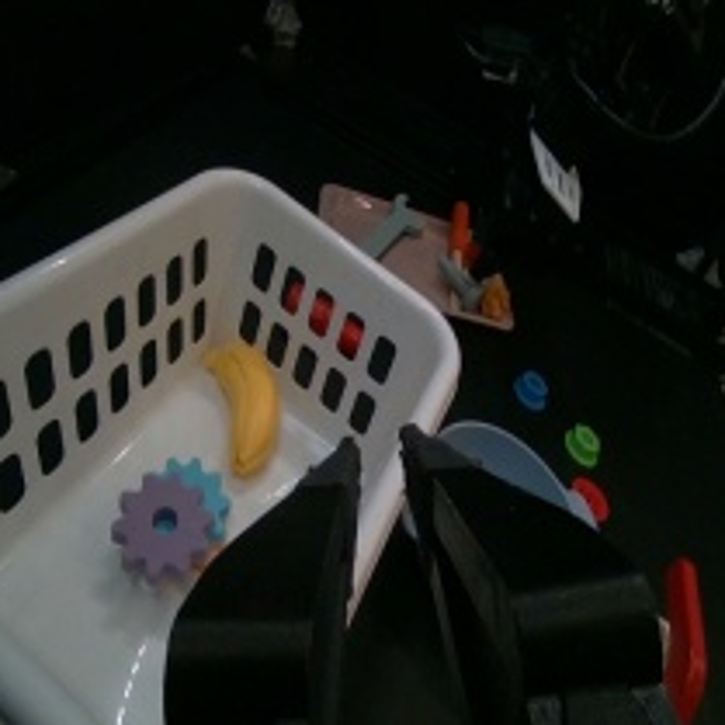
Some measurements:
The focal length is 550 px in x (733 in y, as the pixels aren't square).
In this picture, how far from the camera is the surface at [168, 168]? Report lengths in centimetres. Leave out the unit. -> 58.0
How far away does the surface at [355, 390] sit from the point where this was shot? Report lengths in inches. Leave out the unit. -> 15.8
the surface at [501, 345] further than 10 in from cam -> yep
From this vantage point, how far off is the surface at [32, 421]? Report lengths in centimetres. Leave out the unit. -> 29.5
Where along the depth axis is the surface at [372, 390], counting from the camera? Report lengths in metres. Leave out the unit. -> 0.391
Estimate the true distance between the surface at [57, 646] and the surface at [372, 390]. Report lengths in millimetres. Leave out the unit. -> 221
